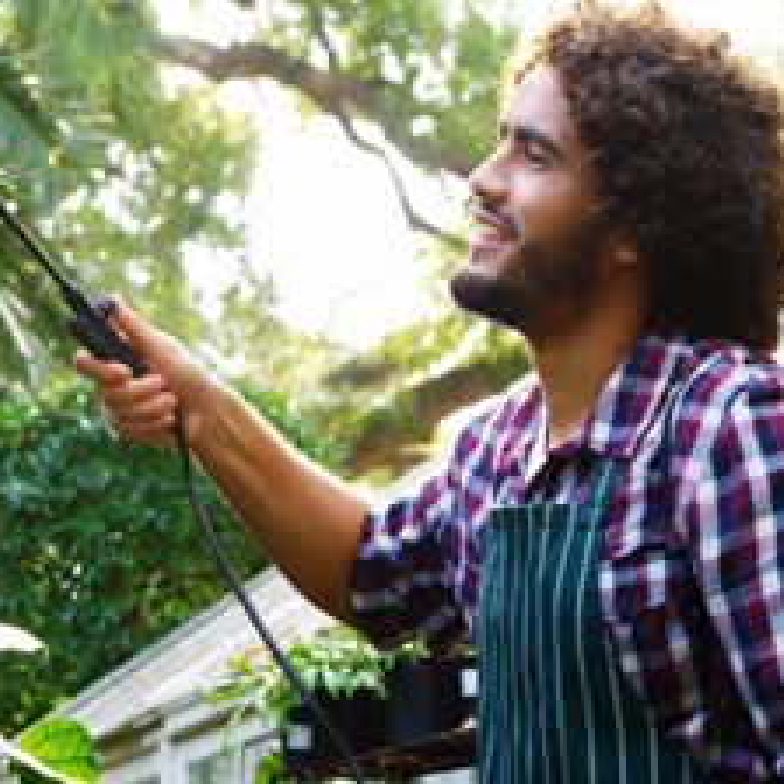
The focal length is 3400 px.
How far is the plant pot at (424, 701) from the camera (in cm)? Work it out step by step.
Endpoints: (384, 700), (476, 700)
Actual size ≈ 10.7 cm
Size in the image = 476 − 384 = 92 px
Depth = focal length × actual size ÷ size in the image = 3400 × 10.7 ÷ 92 = 395.4 cm
